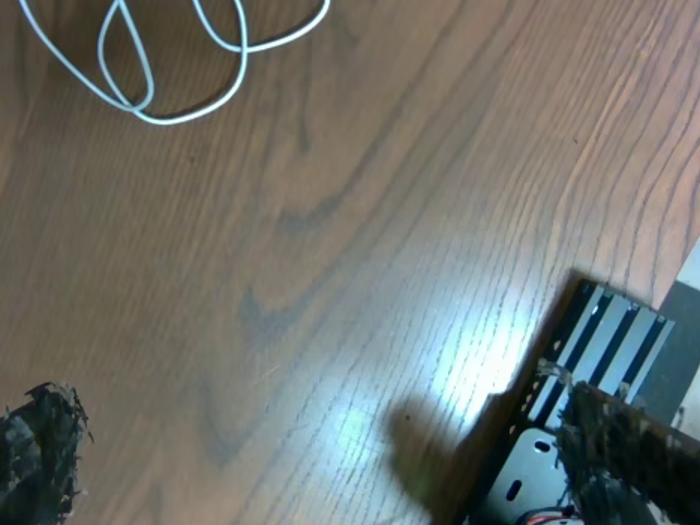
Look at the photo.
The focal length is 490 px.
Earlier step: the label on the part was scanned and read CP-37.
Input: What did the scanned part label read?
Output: It read CP-37.
Input: camera to pixel 382,354 distance pls
Output: 34.8 centimeters
Input: I need the actual distance from the point at 589,365 to pixel 161,408, not the on-screen one.
Output: 30.0 centimeters
Input: the depth at the point at 589,365?
Output: 34.6 centimeters
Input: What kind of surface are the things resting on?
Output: They are on a brown surface with a wood grain.
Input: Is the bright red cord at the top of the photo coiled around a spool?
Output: No, the cord is white and there's no spool.
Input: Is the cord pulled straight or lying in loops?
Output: It is lying in loose loops.
Input: What distance separates pixel 607,242 from pixel 382,354?
Output: 17.5 centimeters
